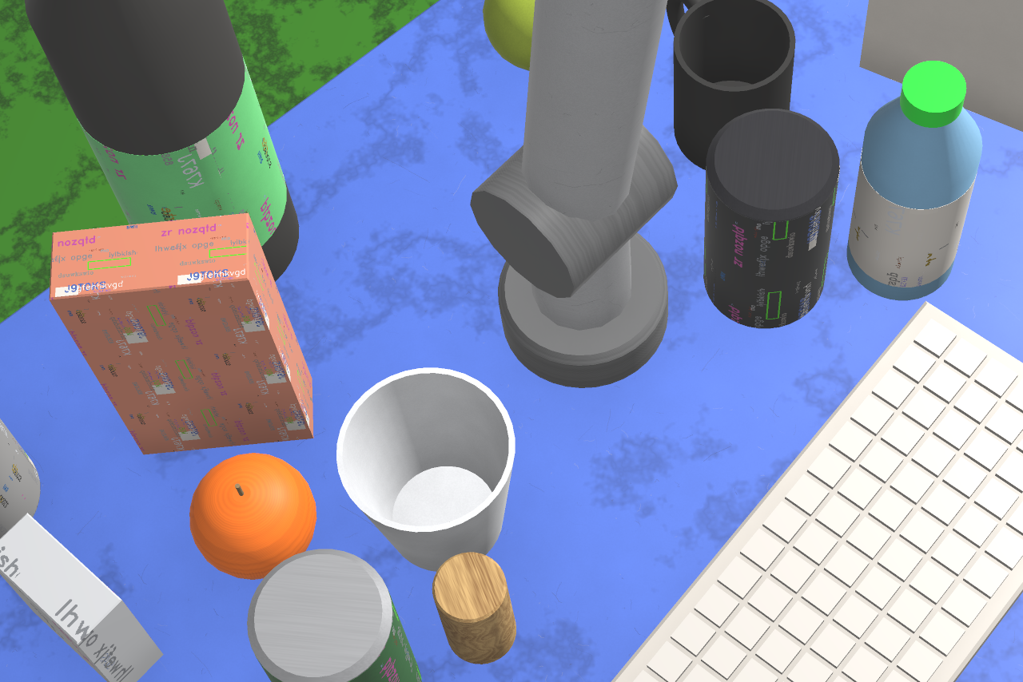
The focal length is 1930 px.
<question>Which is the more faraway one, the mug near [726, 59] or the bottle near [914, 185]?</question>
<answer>the mug</answer>
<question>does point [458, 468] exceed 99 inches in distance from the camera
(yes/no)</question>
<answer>no</answer>
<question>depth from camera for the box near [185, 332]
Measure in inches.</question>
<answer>about 36.3 inches</answer>
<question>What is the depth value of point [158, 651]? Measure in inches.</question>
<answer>about 38.6 inches</answer>
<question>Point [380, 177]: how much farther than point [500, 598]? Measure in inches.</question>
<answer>about 7.6 inches</answer>
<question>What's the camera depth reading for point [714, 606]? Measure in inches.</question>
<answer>about 37.8 inches</answer>
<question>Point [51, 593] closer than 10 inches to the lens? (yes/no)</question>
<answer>no</answer>
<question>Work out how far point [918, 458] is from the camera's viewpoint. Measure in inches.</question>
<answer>about 38.9 inches</answer>
